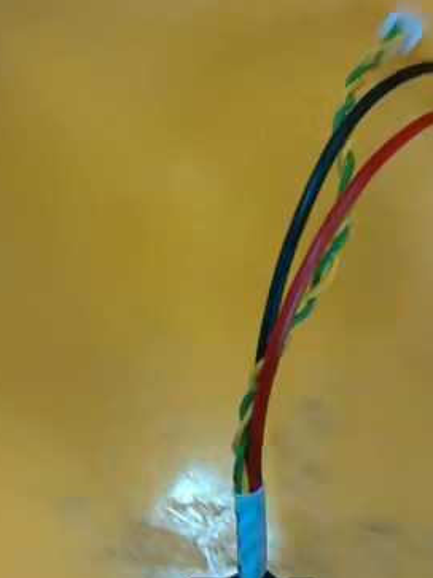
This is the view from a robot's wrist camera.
1. Please estimate how far the spot at pixel <279, 379> lies from the spot at pixel <16, 567>. Measure in mm.
83 millimeters
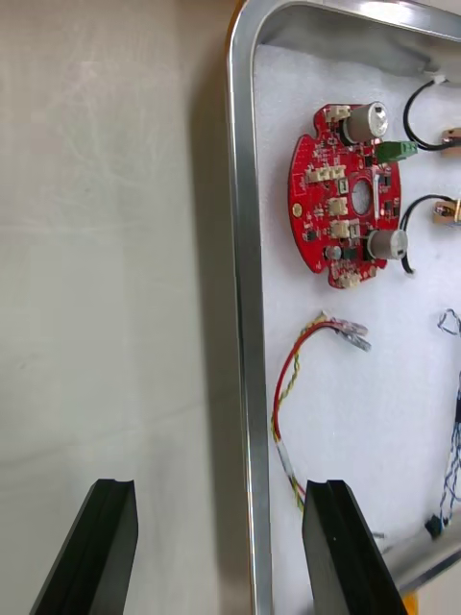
2. Please estimate how far the round red circuit board at <346, 197> lies from the spot at pixel <24, 412>. Measure in mm.
182 millimeters
